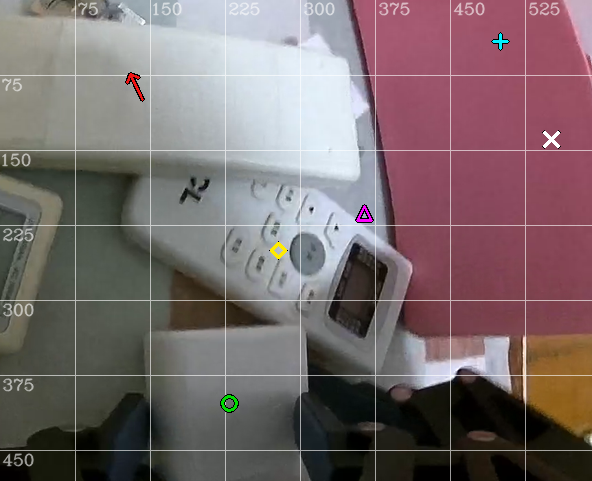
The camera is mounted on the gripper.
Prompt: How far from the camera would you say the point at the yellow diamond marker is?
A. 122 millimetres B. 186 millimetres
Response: B.

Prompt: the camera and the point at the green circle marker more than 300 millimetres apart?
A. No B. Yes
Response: A.

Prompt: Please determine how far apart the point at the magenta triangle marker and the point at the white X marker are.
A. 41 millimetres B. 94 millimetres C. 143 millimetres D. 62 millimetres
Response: B.

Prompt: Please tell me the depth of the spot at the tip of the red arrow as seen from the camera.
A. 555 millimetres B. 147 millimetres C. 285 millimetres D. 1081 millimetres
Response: B.

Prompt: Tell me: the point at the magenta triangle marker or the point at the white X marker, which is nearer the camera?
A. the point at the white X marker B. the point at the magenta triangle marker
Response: A.

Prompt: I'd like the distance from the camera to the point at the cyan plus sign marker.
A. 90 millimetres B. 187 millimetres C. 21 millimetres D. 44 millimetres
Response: B.

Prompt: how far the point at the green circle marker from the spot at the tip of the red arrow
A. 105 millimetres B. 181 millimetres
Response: A.

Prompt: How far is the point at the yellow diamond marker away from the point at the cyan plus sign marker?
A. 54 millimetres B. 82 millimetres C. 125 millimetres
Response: C.

